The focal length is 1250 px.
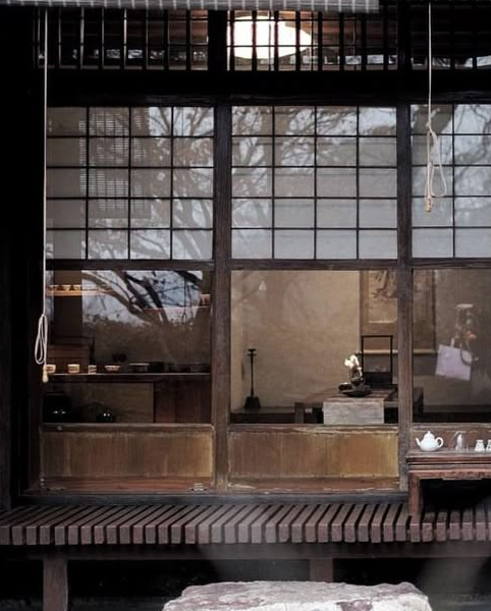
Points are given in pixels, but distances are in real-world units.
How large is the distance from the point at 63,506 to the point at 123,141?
273 cm

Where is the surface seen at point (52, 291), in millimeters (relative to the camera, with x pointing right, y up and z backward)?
(-1459, 104, -9472)

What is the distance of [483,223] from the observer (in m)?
9.23

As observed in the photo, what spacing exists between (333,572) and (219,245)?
2.50 m

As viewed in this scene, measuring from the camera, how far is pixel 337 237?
9279mm

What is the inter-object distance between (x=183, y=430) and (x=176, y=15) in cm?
308

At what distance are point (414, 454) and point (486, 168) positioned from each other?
225cm

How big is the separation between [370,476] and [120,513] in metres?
1.86

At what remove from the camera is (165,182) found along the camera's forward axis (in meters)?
9.33

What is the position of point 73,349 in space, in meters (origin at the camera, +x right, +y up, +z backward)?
(-1.33, -0.34, -9.70)

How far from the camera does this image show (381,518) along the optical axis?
8273 millimetres

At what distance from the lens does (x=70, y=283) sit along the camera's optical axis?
9504 mm

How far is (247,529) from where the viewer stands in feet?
26.4

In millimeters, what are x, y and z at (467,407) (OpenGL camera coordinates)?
(1654, -764, -9371)

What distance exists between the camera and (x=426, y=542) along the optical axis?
809 centimetres

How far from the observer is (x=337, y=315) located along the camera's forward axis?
34.6 feet

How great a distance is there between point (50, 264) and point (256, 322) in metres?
1.69

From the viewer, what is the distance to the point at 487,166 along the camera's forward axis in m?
9.27
